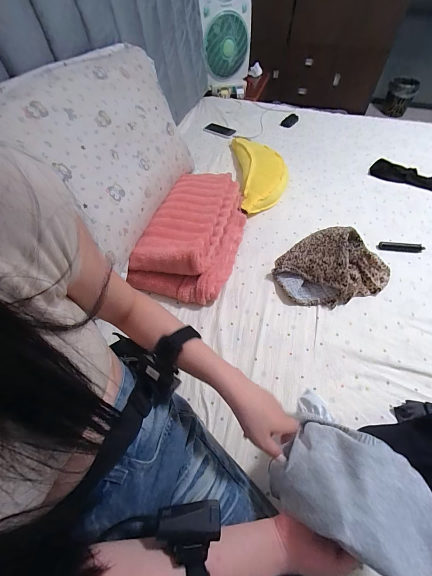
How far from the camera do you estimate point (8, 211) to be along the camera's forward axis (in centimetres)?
16.5

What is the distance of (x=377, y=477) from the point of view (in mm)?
326

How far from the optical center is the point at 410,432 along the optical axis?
48.1cm

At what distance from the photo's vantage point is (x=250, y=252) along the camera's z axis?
31.33 inches

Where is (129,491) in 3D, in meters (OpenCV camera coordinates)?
(-0.101, 0.238, 0.317)

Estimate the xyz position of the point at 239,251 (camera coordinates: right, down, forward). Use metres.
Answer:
(0.069, -0.106, 0.787)

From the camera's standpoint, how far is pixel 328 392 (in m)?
0.57

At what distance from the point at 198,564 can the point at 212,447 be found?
5.73 inches

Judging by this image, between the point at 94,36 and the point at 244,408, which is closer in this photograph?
the point at 244,408

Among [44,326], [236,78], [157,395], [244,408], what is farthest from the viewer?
[236,78]

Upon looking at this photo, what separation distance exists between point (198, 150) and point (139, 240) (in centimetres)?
68.7

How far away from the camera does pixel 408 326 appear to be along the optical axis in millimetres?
658

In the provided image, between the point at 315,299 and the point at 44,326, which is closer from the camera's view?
the point at 44,326

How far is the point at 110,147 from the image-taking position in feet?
2.04

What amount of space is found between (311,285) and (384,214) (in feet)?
1.54

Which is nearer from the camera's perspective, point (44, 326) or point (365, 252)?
point (44, 326)

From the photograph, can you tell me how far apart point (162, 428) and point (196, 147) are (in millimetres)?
1142

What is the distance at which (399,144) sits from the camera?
3.971 feet

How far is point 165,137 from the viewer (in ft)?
2.71

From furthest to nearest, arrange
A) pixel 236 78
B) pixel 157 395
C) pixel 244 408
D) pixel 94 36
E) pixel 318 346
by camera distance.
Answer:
pixel 236 78, pixel 94 36, pixel 318 346, pixel 157 395, pixel 244 408

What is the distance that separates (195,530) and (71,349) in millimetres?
245

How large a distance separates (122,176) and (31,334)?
54.3 centimetres

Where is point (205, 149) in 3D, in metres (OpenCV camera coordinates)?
(-0.044, -0.602, 1.178)
